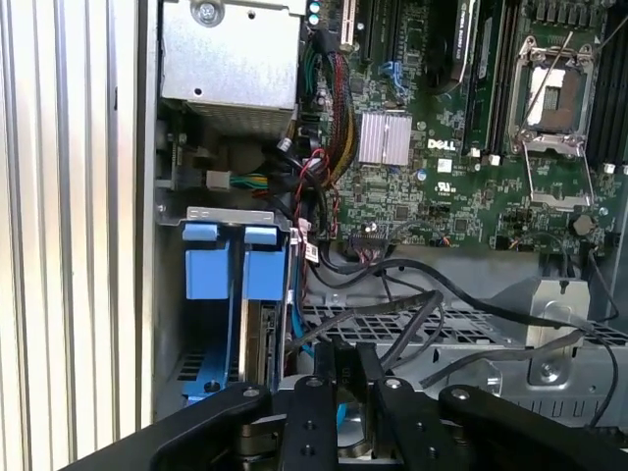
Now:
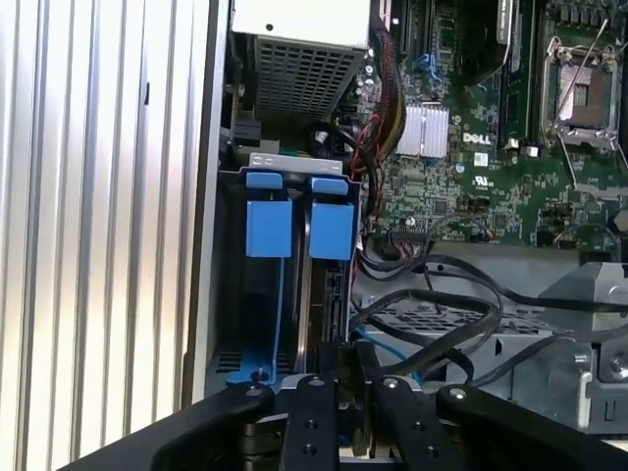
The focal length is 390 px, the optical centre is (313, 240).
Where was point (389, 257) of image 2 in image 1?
[351, 258]
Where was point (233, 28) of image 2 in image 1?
[162, 94]
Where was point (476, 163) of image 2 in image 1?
[439, 169]
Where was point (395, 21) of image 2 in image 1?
[360, 26]
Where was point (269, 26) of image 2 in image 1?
[197, 91]
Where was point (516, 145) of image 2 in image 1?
[477, 155]
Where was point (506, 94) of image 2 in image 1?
[473, 100]
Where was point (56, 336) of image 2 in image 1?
[45, 330]
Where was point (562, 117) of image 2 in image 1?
[530, 121]
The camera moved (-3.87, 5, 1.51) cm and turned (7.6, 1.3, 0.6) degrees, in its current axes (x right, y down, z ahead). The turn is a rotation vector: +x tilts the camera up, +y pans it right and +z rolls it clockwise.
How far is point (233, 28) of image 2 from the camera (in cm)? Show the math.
In image 1: (162, 94)
Lens distortion: small
Without the rotation = (162, 94) rotated by (-7.6, -1.3, -0.6) degrees = (157, 151)
Shift in y = 151 - 28 = 123 px
Pixels from centre = 151 - 240 = -89 px
Depth = (focal length * move down - pixels from centre * move ahead) / shift = (390 * 5 - (-89) * 1.51) / 123 = (1950 - (-134.39)) / 123 = 2084.39 / 123 = 16.9 cm
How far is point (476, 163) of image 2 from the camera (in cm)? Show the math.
In image 1: (439, 169)
Lens distortion: small
Without the rotation = (439, 169) rotated by (-7.6, -1.3, -0.6) degrees = (427, 221)
Shift in y = 221 - 163 = 58 px
Pixels from centre = 221 - 240 = -19 px
Depth = (focal length * move down - pixels from centre * move ahead) / shift = (390 * 5 - (-19) * 1.51) / 58 = (1950 - (-28.69)) / 58 = 1978.69 / 58 = 34.1 cm
